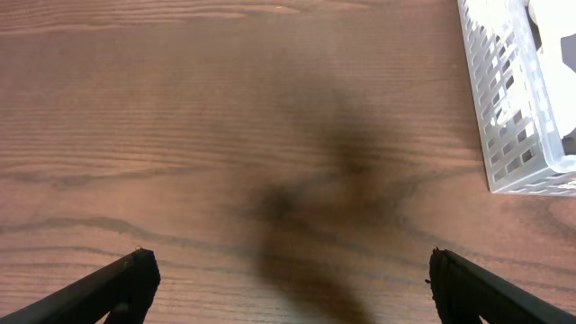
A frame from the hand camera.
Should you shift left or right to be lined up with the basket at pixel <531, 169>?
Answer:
right
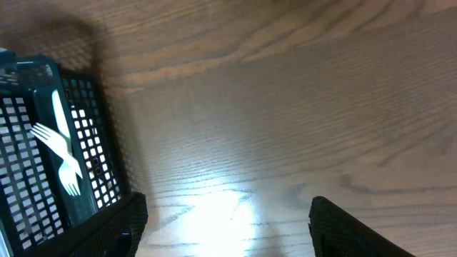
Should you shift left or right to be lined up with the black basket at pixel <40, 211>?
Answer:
left
